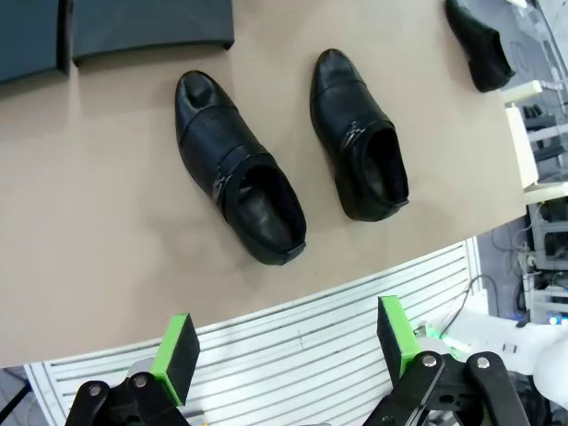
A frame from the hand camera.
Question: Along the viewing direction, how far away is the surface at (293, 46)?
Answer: roughly 0.520 meters

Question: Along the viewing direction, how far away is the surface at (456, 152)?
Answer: roughly 0.599 meters

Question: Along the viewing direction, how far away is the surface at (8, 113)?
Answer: roughly 0.376 meters

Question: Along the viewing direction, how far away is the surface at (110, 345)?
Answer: roughly 0.396 meters

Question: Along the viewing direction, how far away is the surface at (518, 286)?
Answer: roughly 1.856 meters

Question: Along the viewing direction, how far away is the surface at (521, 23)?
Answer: roughly 2.154 meters

